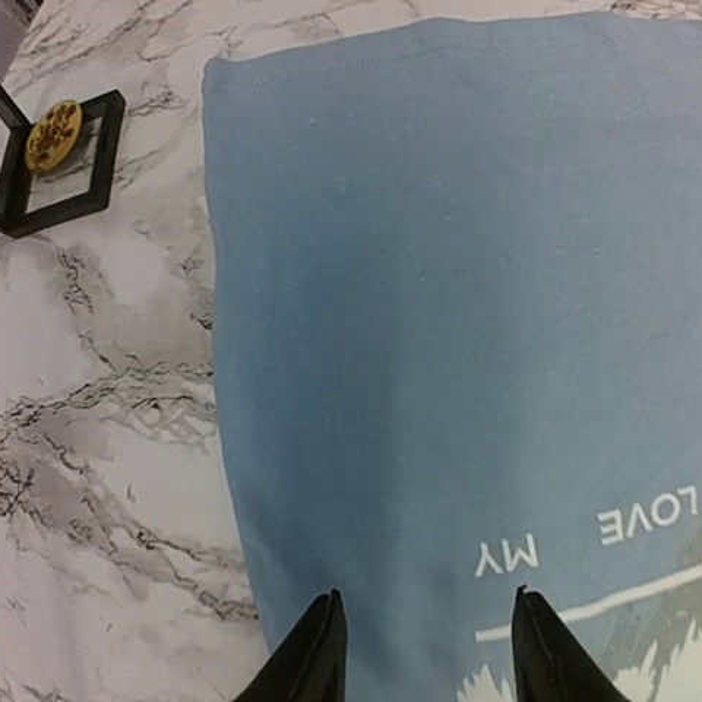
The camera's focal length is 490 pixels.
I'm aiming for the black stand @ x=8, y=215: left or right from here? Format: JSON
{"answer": "left"}
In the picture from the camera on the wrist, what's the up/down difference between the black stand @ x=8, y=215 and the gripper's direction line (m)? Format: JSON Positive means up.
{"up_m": 0.078}
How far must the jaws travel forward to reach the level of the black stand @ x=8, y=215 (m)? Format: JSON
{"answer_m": 0.138}
